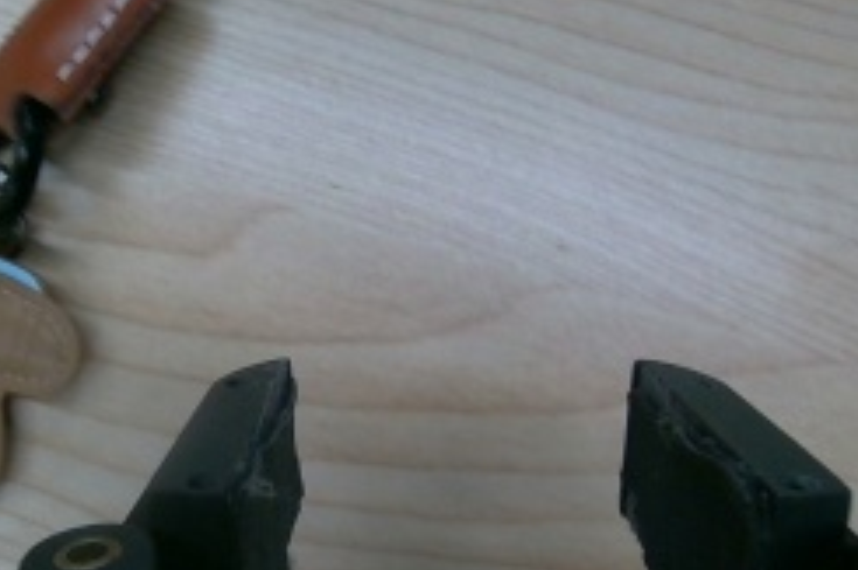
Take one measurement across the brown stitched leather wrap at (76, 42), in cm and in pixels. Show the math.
Real size ≈ 1.5 cm
Endpoints: (32, 7), (108, 68)
Apparent size = √((108 - 32)² + (68 - 7)²) = 97 px
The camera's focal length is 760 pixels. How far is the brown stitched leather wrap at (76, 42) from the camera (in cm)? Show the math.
Distance = focal length × real size / apparent size = 760 × 1.5 / 97 = 11.8 cm
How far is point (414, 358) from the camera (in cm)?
14.4
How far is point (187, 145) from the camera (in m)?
0.14
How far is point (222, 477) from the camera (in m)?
0.07
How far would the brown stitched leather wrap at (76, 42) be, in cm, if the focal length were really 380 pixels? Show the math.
Distance = focal length × real size / apparent size = 380 × 1.5 / 97 = 5.9 cm
